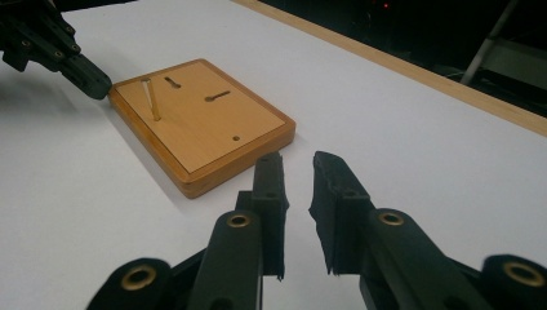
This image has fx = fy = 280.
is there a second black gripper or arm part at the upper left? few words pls Yes, at the upper left.
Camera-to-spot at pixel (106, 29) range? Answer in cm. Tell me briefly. 43.9 centimetres.
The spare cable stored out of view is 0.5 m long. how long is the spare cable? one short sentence The spare cable is 0.5 m long.
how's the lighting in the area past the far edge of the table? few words Very dark.
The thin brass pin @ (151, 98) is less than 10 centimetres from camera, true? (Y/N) N
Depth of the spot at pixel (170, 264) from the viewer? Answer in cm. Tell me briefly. It's 18.6 centimetres away.
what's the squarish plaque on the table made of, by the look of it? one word Wood
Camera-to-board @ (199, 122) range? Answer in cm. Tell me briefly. The depth is 26.1 centimetres.
